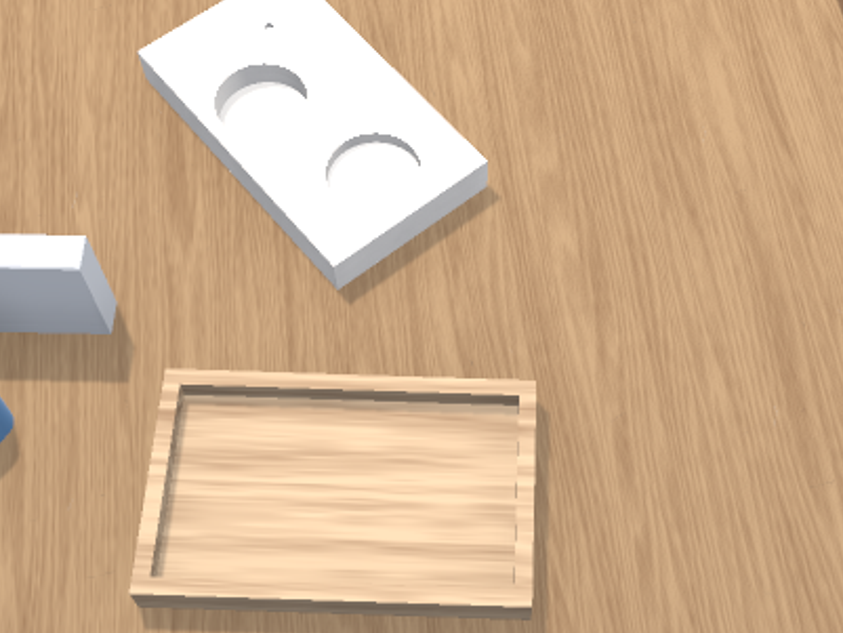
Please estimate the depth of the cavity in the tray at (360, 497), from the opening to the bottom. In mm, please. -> about 12 millimetres
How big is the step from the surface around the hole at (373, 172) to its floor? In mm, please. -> about 8 millimetres
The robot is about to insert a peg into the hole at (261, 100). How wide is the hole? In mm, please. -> about 50 millimetres
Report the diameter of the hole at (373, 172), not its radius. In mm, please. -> about 50 millimetres
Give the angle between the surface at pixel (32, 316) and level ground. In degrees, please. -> about 90°
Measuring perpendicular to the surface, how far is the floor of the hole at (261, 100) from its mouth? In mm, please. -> about 16 millimetres
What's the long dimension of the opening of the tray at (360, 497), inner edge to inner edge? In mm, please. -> about 163 millimetres
